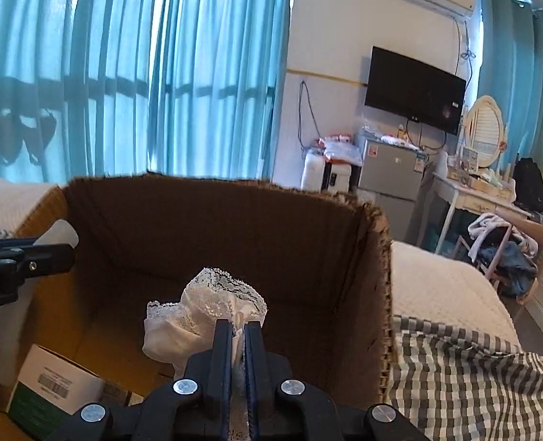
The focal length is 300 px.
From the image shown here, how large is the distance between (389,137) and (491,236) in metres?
0.804

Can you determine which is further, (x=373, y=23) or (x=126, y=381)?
(x=373, y=23)

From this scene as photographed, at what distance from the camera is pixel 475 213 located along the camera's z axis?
1.488 m

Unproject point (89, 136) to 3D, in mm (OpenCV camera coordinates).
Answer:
(-886, -443, 1237)

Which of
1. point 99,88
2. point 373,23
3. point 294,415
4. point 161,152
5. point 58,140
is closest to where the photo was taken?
point 294,415

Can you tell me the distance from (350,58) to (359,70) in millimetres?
95

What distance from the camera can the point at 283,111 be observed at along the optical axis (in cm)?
187.5

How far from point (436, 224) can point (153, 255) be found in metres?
1.877

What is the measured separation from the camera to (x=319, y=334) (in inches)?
10.08

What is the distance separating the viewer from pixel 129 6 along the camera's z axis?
1287 millimetres

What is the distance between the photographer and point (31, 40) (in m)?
0.699

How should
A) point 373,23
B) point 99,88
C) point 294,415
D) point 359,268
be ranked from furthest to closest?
point 373,23, point 99,88, point 359,268, point 294,415

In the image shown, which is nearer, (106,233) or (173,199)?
(173,199)

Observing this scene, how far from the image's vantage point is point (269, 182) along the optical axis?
20.0cm

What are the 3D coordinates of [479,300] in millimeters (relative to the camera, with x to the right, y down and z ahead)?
(335, 113, 373)

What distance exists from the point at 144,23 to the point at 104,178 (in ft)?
6.263

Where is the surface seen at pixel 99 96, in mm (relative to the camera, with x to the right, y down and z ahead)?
(-870, -680, 1270)

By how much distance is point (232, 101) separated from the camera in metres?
1.947

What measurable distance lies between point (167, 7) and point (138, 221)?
7.025 feet

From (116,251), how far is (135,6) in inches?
72.59

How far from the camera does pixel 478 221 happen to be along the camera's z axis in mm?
1367

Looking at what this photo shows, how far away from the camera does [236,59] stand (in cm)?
183.0

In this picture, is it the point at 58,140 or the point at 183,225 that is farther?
the point at 58,140
